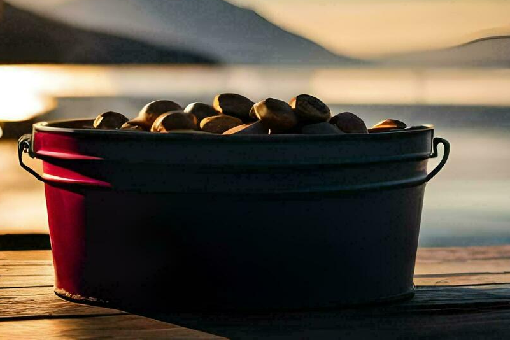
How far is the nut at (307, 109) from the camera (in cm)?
204.7
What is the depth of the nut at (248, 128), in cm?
198.1
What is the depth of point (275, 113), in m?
2.020
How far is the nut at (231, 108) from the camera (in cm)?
217.8
